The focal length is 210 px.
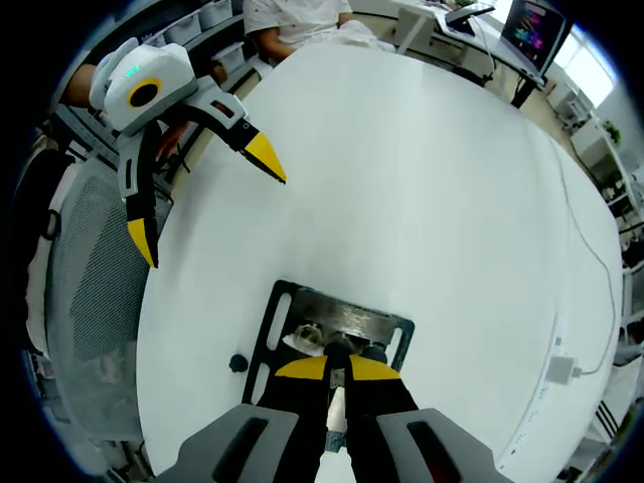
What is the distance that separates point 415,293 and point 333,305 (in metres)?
0.089

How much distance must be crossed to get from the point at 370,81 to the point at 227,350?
16.97 inches

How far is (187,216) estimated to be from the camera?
0.711ft

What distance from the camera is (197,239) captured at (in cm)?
21.0

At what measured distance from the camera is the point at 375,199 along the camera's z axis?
8.43 inches

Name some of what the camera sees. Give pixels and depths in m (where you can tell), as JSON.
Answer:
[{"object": "clear glass vial", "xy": [307, 335]}, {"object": "dark metal vise", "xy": [294, 315], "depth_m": 0.151}]

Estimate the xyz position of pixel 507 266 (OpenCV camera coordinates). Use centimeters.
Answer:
(21.2, 1.3, 19.6)

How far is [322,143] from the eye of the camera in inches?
9.11

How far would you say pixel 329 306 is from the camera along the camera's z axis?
152 mm

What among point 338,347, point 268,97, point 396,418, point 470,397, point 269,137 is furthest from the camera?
point 268,97

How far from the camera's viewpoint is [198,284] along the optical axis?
0.199 meters

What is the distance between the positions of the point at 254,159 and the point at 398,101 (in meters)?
0.246

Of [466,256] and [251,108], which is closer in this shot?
[466,256]

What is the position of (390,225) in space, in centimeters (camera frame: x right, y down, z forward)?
(5.8, -3.0, 20.8)

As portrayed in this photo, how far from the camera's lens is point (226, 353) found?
18.4 centimetres

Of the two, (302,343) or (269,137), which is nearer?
(302,343)

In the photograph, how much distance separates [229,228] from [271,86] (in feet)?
0.868

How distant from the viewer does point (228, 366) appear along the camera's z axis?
0.560ft
